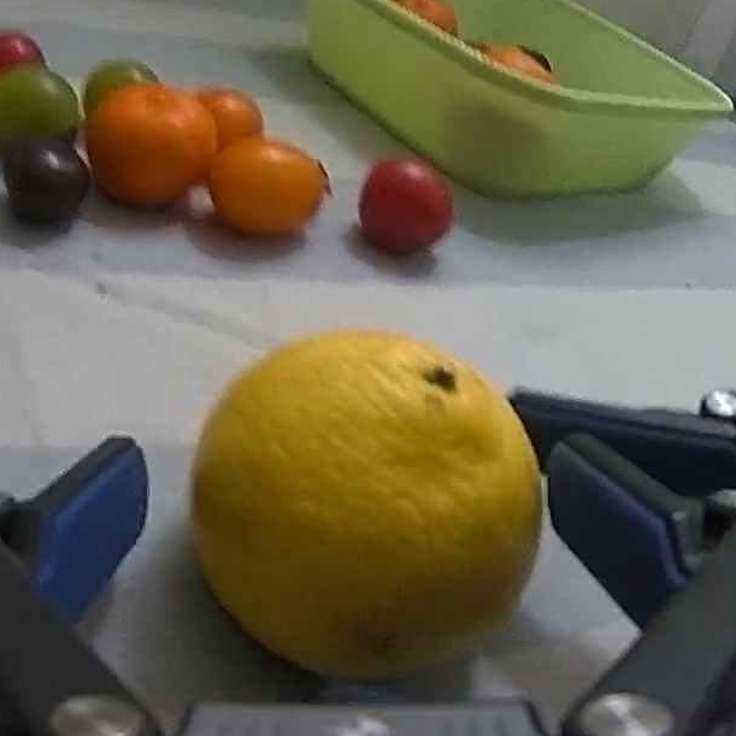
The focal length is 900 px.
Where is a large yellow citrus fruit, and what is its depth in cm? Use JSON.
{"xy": [361, 474], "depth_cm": 13.5}
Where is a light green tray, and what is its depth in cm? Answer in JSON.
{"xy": [623, 110], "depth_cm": 33.3}
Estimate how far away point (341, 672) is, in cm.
14.3
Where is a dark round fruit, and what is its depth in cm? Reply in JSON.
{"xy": [47, 181], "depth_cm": 23.6}
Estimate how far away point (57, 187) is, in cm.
23.8
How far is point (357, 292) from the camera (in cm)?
27.0
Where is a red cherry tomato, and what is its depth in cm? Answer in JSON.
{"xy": [401, 196], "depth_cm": 27.9}
